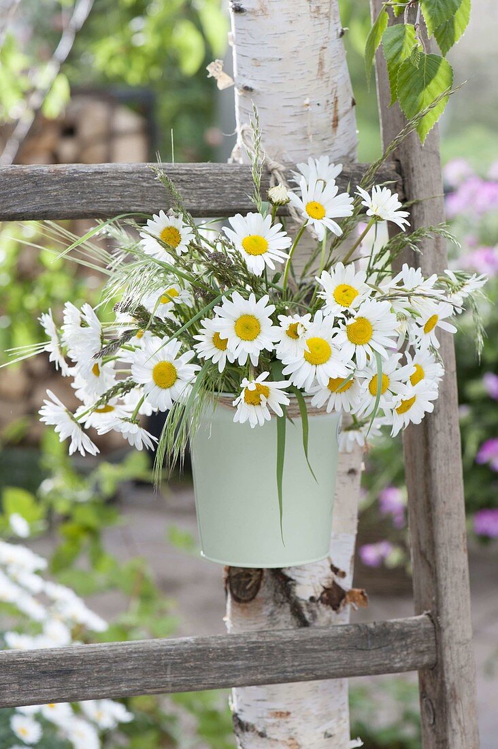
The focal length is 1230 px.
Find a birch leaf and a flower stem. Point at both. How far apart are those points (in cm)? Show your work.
Birch leaf: at (424, 89), depth ~ 103.9 cm
Flower stem: at (291, 255), depth ~ 103.9 cm
Gap across the image ~ 17.9 cm
Depth gap = 103.9 - 103.9 = 0.0 cm
Distance = sqrt(gap across the image**2 + depth gap**2) = sqrt(17.9**2 + 0.0**2) = 17.9 cm
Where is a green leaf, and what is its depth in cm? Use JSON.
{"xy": [281, 463], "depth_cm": 104.7}
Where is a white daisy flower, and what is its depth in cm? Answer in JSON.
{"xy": [318, 356], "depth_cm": 100.3}
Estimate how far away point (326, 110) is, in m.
1.174
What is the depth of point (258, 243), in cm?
102.1
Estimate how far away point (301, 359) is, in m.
1.004
